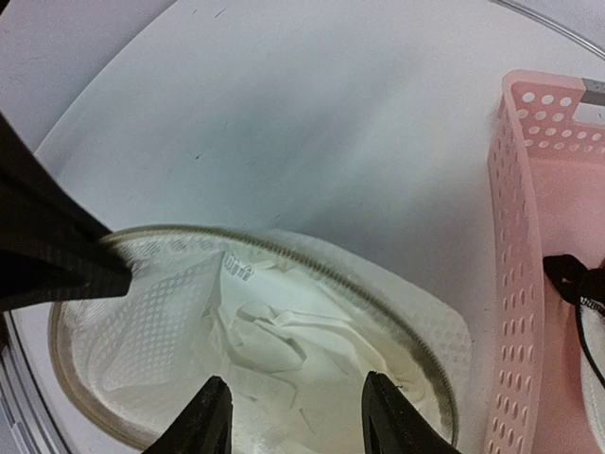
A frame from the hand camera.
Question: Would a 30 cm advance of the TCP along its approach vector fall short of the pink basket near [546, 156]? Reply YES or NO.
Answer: NO

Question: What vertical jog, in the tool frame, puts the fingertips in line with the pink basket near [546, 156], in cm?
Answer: 5 cm up

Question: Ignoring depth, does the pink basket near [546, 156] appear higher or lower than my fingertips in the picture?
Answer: higher

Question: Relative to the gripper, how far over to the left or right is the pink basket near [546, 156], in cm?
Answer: 20 cm right

